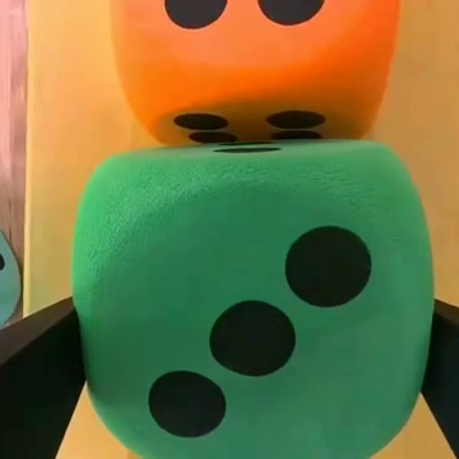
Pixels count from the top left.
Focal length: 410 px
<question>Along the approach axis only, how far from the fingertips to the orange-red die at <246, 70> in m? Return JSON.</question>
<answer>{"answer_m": 0.015}</answer>
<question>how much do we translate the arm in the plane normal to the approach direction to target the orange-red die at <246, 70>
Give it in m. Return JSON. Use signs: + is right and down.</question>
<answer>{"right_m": -0.001, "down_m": -0.058}</answer>
